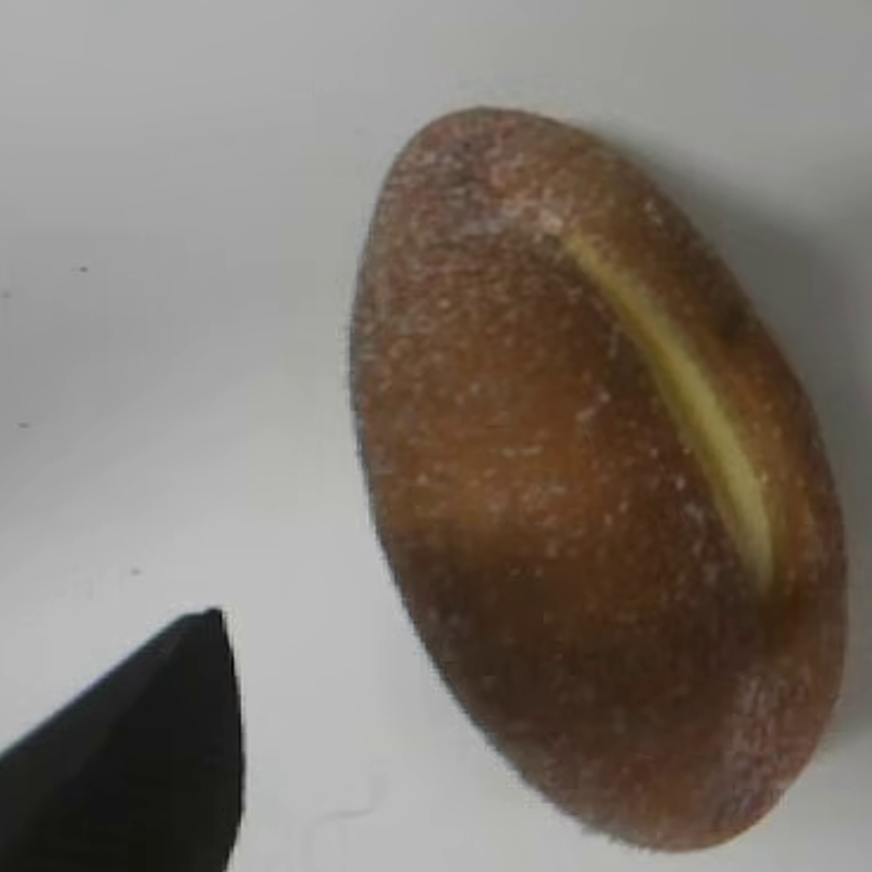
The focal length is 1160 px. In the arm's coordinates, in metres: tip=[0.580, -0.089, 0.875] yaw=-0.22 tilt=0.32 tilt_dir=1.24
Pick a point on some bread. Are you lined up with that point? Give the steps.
Bread: pixel (606, 504)
Where the gripper would land: (565, 628)
Error right in the image ≈ 0.006 m
Error up in the image ≈ 0.016 m
Image right, in the arm's axes = (cos(yaw), sin(yaw)) = (cos(-0.22), sin(-0.22)) = (0.976, -0.218)
Image up, in the arm's axes = (-sin(yaw), cos(yaw)) = (0.218, 0.976)
Move = error right * image right + error up * image up = 0.006 * (0.976, -0.218) + 0.016 * (0.218, 0.976) = (0.009, 0.014) m
Goal = tip + move = (0.580, -0.089) + (0.009, 0.014) = (0.589, -0.075) m
Length of the move = sqrt(0.009^2 + 0.014^2) = 0.017 m
Lined up (within 0.02 m)? 0.017 < 0.02, so yes
